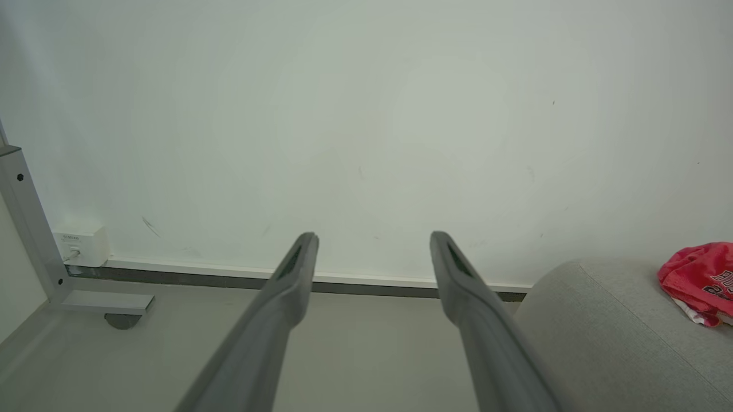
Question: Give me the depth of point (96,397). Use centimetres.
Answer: 46.2

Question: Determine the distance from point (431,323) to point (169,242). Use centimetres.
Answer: 70.7

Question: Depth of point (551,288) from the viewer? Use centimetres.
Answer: 56.9

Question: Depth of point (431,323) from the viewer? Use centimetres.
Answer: 77.4

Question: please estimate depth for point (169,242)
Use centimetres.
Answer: 66.0

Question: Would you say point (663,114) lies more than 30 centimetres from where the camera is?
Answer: yep

